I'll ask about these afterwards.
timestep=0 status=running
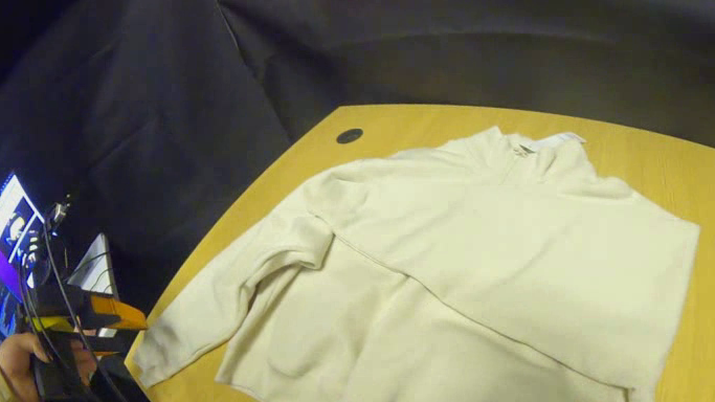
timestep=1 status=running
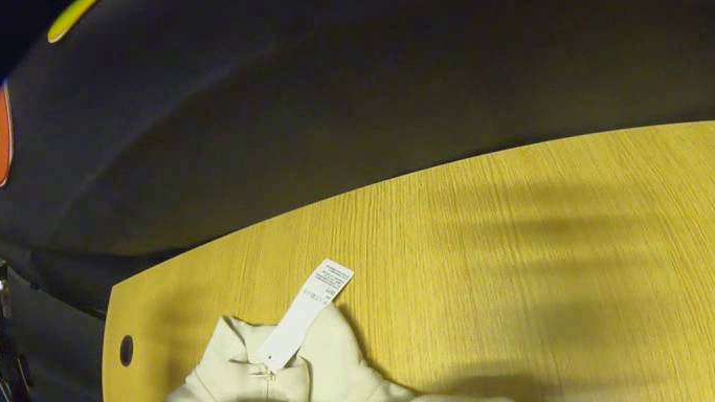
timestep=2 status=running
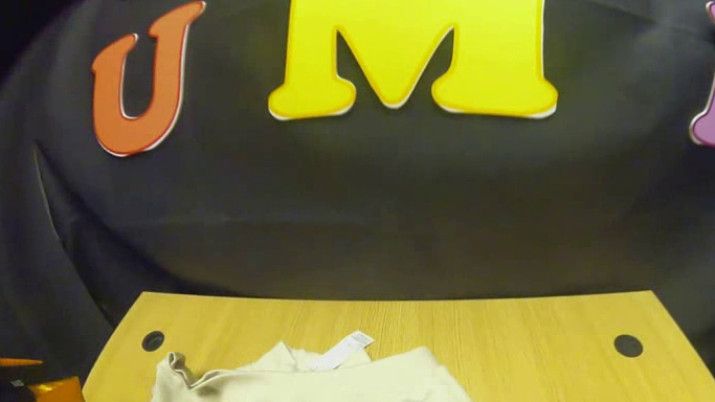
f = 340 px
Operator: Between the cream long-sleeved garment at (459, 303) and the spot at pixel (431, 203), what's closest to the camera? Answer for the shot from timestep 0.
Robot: the cream long-sleeved garment at (459, 303)
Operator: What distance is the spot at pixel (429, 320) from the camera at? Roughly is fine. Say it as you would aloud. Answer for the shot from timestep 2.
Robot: fifty-one centimetres
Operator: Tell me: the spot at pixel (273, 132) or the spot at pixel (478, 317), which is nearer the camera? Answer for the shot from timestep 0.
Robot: the spot at pixel (478, 317)
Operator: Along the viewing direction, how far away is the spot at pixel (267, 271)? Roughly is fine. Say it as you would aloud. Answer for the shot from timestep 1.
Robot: thirty-four centimetres
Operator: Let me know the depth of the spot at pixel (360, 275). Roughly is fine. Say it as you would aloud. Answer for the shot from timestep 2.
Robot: fifty-five centimetres
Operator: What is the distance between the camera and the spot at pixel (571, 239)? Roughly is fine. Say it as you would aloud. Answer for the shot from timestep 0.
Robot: thirty centimetres
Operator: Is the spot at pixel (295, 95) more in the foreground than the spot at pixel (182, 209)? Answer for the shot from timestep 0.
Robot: yes
